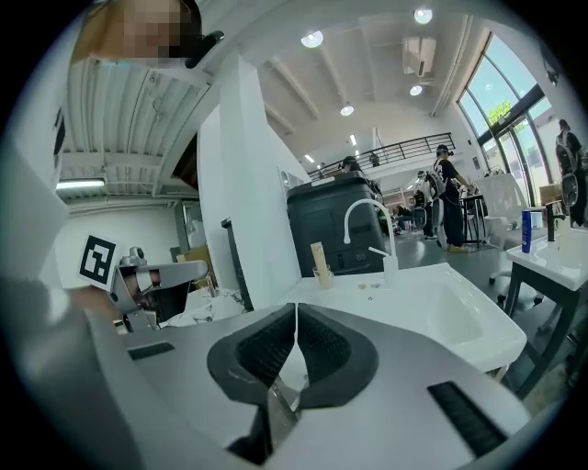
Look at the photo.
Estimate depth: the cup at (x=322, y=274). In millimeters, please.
about 600 millimeters
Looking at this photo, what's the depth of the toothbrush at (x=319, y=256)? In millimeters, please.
about 584 millimeters
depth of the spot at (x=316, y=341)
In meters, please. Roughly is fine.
about 0.08 meters
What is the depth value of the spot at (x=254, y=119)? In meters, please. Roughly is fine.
about 0.67 meters
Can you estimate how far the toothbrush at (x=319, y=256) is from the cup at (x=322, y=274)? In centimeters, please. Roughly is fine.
about 9 centimeters
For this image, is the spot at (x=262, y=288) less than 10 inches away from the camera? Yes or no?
no
